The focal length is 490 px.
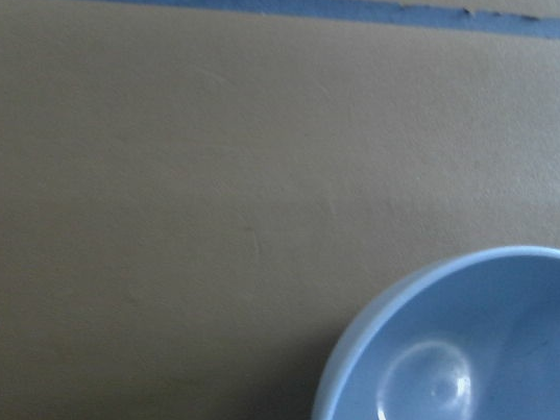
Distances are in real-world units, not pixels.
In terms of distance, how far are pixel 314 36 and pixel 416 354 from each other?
0.14 m

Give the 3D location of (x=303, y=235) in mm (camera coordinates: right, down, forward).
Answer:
(10, 10, 199)

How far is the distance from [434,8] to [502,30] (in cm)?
3.4

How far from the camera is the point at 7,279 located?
17.9cm

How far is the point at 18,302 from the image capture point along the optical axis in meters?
0.18

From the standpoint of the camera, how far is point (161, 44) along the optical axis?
19.1cm

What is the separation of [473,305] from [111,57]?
16.9 centimetres

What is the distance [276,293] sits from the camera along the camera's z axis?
19.7 centimetres

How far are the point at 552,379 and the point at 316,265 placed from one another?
0.10 metres

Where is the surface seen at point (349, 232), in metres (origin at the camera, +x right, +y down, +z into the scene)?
(0.029, 0.010, 0.203)

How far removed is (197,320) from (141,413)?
0.04m

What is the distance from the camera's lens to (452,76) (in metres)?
0.21

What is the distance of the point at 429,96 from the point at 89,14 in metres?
0.14

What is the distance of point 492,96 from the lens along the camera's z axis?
21.6 centimetres

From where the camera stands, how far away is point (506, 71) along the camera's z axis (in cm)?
21.8

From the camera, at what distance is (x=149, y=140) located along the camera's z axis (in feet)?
0.62

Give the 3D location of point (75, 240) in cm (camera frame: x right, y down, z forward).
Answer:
(-7.7, 1.1, 18.3)

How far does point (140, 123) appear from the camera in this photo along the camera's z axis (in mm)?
189
